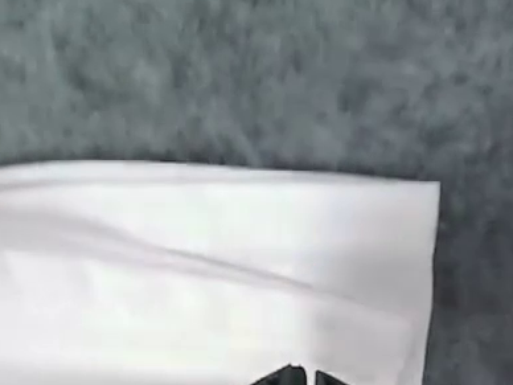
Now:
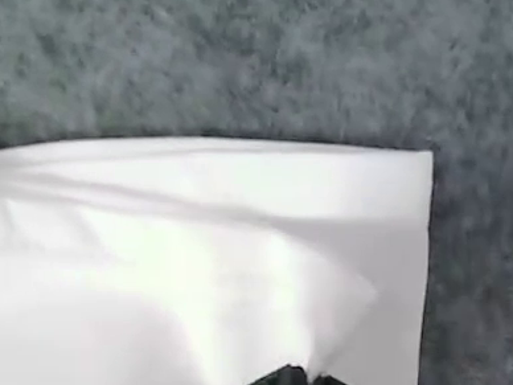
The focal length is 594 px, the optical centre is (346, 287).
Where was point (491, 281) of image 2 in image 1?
[493, 211]
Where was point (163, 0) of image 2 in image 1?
out of view
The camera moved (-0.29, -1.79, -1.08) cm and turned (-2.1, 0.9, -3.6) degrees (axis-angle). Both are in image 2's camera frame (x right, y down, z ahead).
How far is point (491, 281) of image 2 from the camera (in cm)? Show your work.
In image 1: (493, 211)
Lens distortion: small
Corrected for the turn = (493, 211) rotated by (2.1, -0.9, 3.6) degrees = (489, 198)
Disparity in y = 198 − 281 = -83 px
Pixels from centre = 198 − 287 = -89 px
Depth = (focal length × move down − pixels from centre × move ahead) / disparity = (594 × (-1.79) − (-89) × (-1.08)) / (-83) = (-1063.26 − 96.12) / (-83) = -1159.38 / (-83) = 14.0 cm
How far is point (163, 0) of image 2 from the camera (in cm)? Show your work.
In image 1: out of view, so can't triangulate
Depth ≈ 12.0 cm
